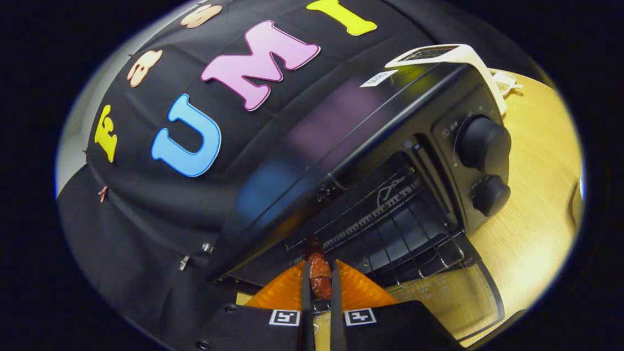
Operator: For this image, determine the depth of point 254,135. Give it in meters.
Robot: 0.588 meters or so.
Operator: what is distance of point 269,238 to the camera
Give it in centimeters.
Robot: Approximately 11.0 centimeters.
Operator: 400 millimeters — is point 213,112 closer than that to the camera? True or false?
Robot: false
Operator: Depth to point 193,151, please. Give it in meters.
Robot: About 0.584 meters from the camera.
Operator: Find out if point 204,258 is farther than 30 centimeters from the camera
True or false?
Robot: true
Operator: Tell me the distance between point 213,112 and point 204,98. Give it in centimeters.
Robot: Close to 8.2 centimeters.
